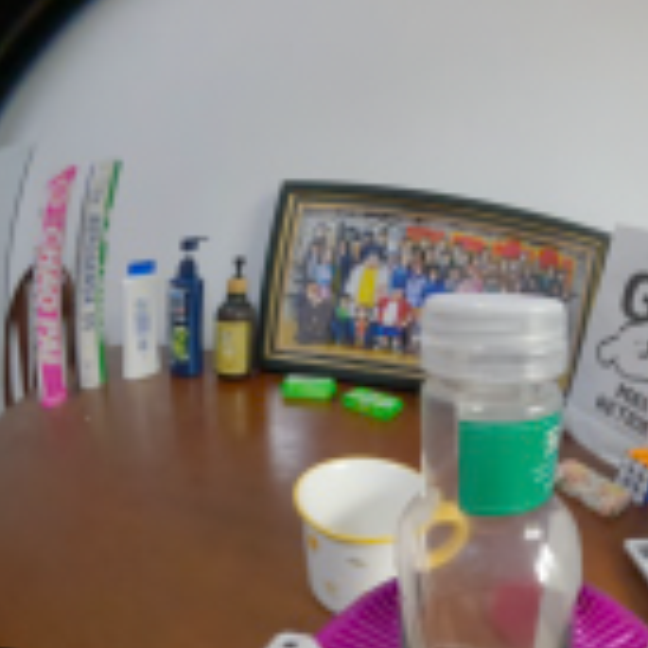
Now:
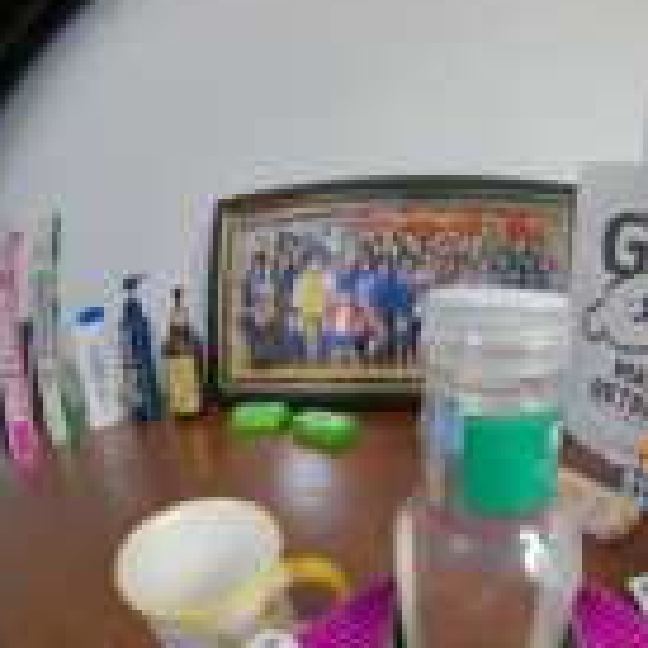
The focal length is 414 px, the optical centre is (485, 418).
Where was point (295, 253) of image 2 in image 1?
[354, 245]
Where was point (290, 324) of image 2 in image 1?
[342, 308]
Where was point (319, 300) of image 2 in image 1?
[372, 292]
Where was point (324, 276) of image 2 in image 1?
[379, 271]
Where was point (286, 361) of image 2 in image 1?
[332, 341]
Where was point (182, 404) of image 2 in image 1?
[230, 366]
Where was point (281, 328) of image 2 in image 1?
[333, 311]
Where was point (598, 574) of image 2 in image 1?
[600, 540]
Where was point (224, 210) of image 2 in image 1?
[289, 192]
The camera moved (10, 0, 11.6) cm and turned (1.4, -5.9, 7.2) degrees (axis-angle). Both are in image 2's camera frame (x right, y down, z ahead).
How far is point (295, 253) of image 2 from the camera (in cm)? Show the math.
Same point in image 1: (354, 245)
Lens distortion: too large to triangulate
Depth by eye: about 54.7 cm
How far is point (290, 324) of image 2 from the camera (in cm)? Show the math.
Same point in image 1: (342, 308)
Lens distortion: too large to triangulate
Depth by eye: about 56.6 cm
